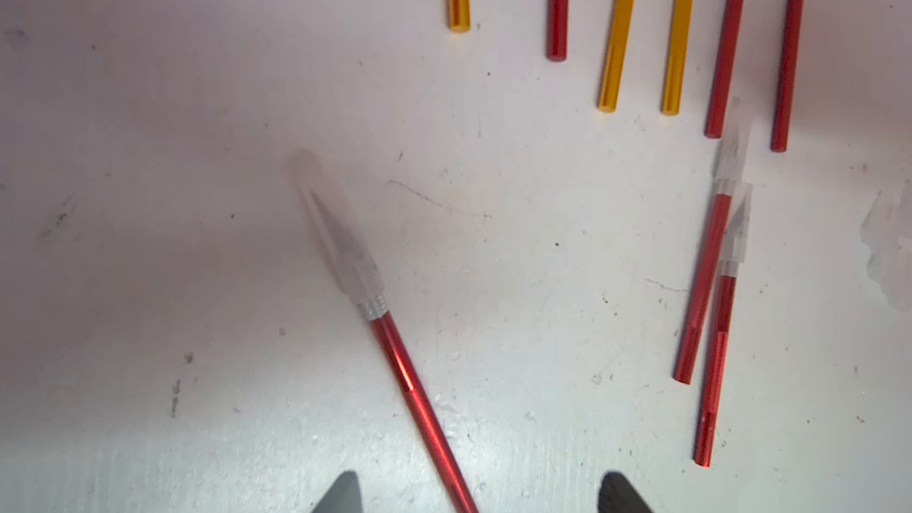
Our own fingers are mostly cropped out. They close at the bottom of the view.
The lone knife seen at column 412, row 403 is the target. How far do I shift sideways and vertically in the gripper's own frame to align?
Left by 0.9 inches / down by 1.3 inches

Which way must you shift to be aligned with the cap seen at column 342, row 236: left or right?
Left

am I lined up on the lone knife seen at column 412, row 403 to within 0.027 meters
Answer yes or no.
No

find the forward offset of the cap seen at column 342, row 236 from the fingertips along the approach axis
3.0 inches

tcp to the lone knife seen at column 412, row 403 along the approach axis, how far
2.3 inches

